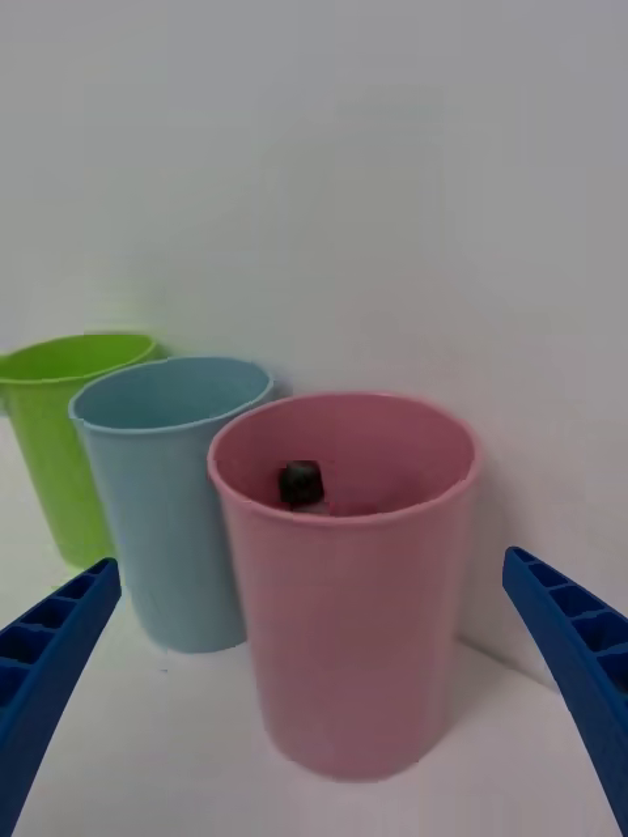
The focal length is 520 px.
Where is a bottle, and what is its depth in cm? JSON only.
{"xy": [300, 484], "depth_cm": 39.8}
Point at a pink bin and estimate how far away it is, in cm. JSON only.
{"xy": [353, 628], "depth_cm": 28.5}
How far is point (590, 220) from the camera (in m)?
0.278
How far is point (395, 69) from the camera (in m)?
0.316
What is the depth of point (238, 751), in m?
0.368
